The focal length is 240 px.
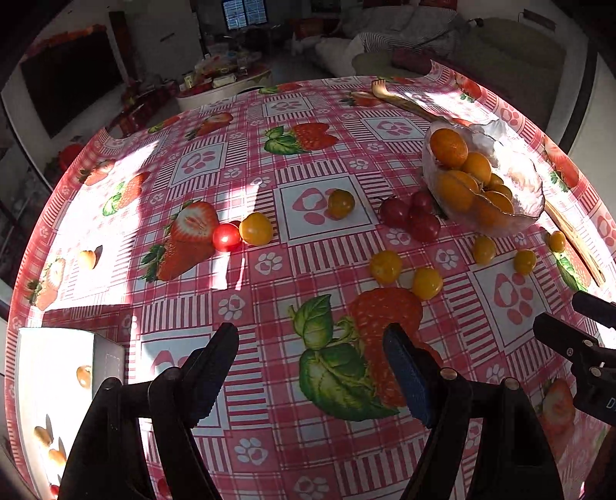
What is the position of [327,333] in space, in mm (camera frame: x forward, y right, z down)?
(136, 10, 42)

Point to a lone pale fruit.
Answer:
(87, 259)

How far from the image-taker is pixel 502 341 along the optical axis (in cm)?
11.7

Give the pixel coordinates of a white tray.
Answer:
(50,384)

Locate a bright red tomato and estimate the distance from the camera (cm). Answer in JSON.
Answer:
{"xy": [226, 237], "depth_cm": 16.2}

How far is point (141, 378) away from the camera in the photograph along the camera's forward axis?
124 millimetres

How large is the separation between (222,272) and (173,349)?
0.067 m

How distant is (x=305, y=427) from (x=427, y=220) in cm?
15.5

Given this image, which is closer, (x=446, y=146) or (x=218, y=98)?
(x=446, y=146)

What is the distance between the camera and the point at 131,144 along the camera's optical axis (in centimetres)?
34.3

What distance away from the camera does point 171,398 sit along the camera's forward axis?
0.056 meters

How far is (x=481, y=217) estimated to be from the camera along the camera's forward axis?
5.31 inches

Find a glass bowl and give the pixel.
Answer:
(531, 192)

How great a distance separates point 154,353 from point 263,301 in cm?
9.1

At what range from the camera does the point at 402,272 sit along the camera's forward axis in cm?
15.3

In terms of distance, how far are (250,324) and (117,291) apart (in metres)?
0.141

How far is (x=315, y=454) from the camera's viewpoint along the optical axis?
0.098 m

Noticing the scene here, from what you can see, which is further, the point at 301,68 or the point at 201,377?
the point at 301,68

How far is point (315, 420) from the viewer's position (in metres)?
0.110

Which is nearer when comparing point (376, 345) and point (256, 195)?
point (376, 345)

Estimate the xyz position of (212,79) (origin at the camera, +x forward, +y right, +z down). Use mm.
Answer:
(1152, -663, -1246)
